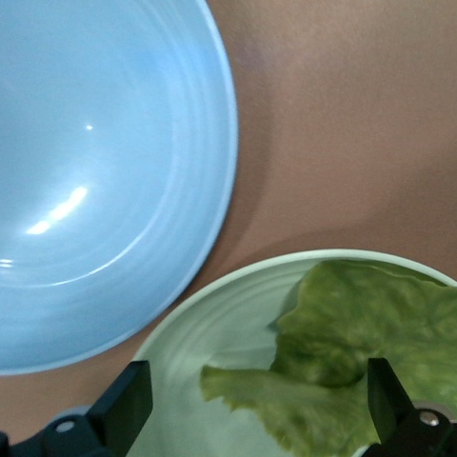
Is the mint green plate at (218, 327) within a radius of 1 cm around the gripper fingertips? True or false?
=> False
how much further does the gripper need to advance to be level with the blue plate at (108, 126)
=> 0.7 cm
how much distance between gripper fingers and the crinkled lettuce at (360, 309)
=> 5.1 cm
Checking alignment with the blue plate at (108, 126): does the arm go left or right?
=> Left
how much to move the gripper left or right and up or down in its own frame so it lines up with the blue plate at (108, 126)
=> 6.5 cm to the left, then 10.5 cm up
